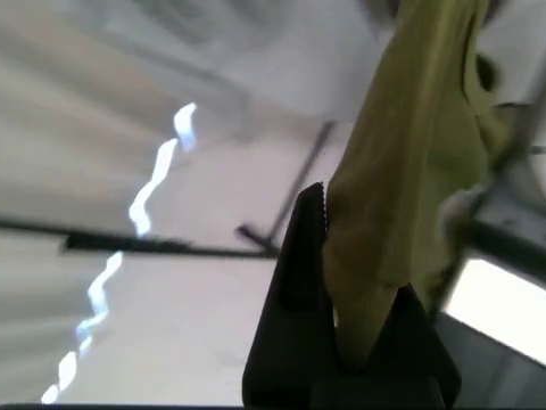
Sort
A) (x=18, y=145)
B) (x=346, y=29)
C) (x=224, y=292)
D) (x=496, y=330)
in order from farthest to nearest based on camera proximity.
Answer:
(x=224, y=292) > (x=18, y=145) > (x=346, y=29) > (x=496, y=330)

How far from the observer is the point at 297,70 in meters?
0.692

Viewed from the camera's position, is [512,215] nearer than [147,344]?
Yes

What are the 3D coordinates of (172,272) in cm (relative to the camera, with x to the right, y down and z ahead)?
(-38.2, 25.9, 143.4)

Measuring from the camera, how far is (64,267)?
4.642ft

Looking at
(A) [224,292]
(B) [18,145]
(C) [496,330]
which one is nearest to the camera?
(C) [496,330]

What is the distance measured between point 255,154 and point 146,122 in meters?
0.414

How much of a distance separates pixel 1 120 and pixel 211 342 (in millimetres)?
921

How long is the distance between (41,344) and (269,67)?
1380 mm

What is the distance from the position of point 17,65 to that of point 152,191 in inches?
25.78

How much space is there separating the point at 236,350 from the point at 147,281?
18.60 inches

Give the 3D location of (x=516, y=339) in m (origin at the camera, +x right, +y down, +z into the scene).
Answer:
(0.185, 0.102, 0.266)

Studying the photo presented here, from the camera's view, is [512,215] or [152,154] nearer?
[512,215]

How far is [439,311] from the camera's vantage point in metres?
0.290

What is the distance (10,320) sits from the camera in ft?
4.276

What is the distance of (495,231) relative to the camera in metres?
0.302

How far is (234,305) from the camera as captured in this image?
128.4 centimetres

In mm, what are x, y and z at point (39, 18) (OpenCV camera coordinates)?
(-610, -488, 996)

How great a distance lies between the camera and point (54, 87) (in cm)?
109.4

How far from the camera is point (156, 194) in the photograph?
1538mm

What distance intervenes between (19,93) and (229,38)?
0.758 m

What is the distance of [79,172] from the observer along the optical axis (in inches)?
51.33
